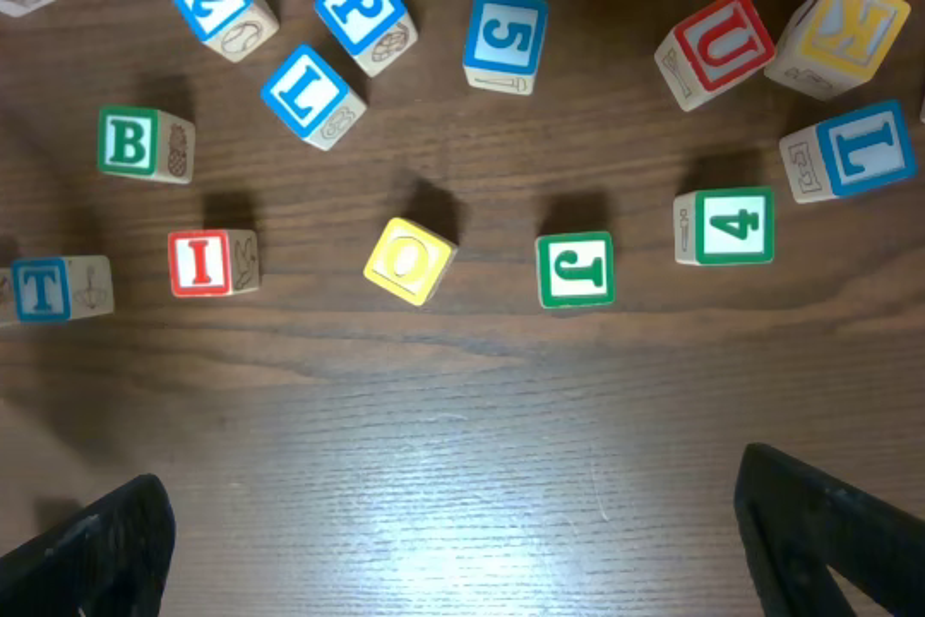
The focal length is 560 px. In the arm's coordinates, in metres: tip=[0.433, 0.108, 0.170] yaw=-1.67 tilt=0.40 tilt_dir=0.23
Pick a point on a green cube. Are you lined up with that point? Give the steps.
Green cube: pixel (146, 139)
Going straight down, the gripper lands at: (488, 359)
Offset right in the image ≈ -0.152 m
Offset up in the image ≈ 0.101 m
Image right, in the arm's axes = (cos(yaw), sin(yaw)) = (cos(-1.67), sin(-1.67)) = (-0.099, -0.995)
Image up, in the arm's axes = (-sin(yaw), cos(yaw)) = (0.995, -0.099)
Move = offset right · image right + offset up · image up = -0.152 · (-0.099, -0.995) + 0.101 · (0.995, -0.099) = (0.116, 0.141) m
New position = tip + move = (0.433, 0.108) + (0.116, 0.141) = (0.549, 0.249) m
Length of the move = √(0.116² + 0.141²) = 0.183 m
Lined up (within 0.02 m)? 0.183 ≥ 0.02, so no
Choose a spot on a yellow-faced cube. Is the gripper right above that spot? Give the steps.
Yellow-faced cube: pixel (413, 254)
Going straight down, the gripper lands at: (488, 359)
Offset right in the image ≈ -0.031 m
Offset up in the image ≈ 0.049 m
Image right, in the arm's axes = (cos(yaw), sin(yaw)) = (cos(-1.67), sin(-1.67)) = (-0.099, -0.995)
Image up, in the arm's axes = (-sin(yaw), cos(yaw)) = (0.995, -0.099)
Move = offset right · image right + offset up · image up = -0.031 · (-0.099, -0.995) + 0.049 · (0.995, -0.099) = (0.052, 0.026) m
New position = tip + move = (0.433, 0.108) + (0.052, 0.026) = (0.485, 0.134) m
Length of the move = √(0.052² + 0.026²) = 0.058 m
Lined up (within 0.02 m)? 0.058 ≥ 0.02, so no
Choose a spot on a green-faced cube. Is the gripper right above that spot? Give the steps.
Green-faced cube: pixel (725, 221)
Going straight down, the gripper lands at: (488, 359)
Offset right in the image ≈ 0.094 m
Offset up in the image ≈ 0.063 m
Image right, in the arm's axes = (cos(yaw), sin(yaw)) = (cos(-1.67), sin(-1.67)) = (-0.099, -0.995)
Image up, in the arm's axes = (-sin(yaw), cos(yaw)) = (0.995, -0.099)
Move = offset right · image right + offset up · image up = 0.094 · (-0.099, -0.995) + 0.063 · (0.995, -0.099) = (0.053, -0.100) m
New position = tip + move = (0.433, 0.108) + (0.053, -0.100) = (0.486, 0.008) m
Length of the move = √(0.053² + (-0.100)²) = 0.113 m
Lined up (within 0.02 m)? 0.113 ≥ 0.02, so no
